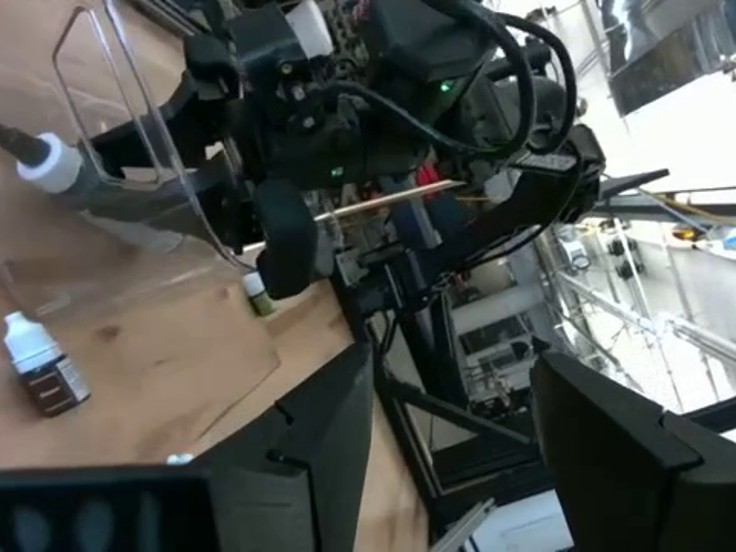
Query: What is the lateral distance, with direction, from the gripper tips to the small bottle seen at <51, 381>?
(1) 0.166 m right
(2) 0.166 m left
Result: 2
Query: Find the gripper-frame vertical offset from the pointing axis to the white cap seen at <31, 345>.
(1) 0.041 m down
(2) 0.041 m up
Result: 1
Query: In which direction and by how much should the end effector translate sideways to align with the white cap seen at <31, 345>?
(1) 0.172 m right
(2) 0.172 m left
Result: 2
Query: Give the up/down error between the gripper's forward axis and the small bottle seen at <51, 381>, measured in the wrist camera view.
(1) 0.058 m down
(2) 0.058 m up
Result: 1
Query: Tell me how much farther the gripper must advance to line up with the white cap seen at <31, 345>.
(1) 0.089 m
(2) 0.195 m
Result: 1
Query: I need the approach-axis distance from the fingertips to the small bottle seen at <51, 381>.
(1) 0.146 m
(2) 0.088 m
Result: 2
